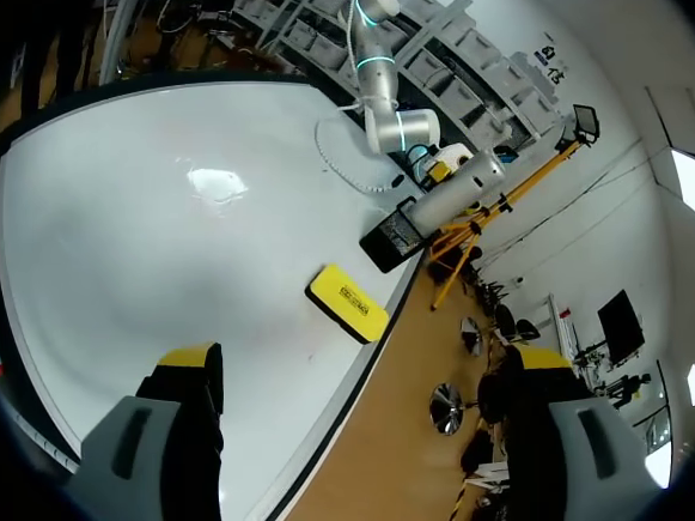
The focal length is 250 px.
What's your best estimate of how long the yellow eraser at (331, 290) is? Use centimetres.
About 11.3 centimetres.
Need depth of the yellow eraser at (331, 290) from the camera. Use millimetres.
About 299 millimetres.
